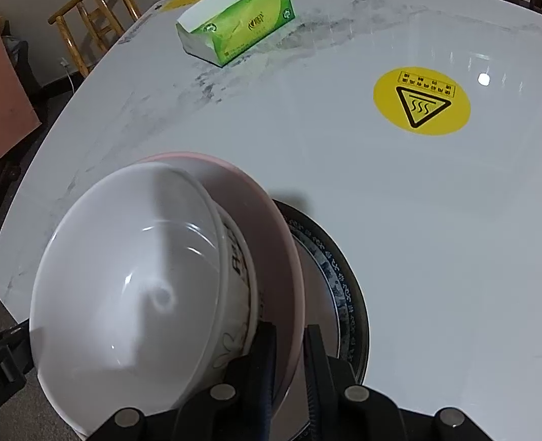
So how far away from us is point column 505, row 337 in this picture?

0.162 meters

Camera-to-point column 322, row 179 range?

0.255 meters

Please estimate how far point column 535, row 178 lies from point column 144, row 10.

1.573 meters

How far does the camera sit from point column 159, row 322?

0.152 meters

Point column 255, row 331 vs point column 535, row 178: is the first one farther from the camera? Answer yes or no.

No

How far is point column 144, row 10 from where the picture was taken?

1.133 meters

Please determine how far apart point column 159, row 322 and point column 322, row 179 are.

0.169 meters

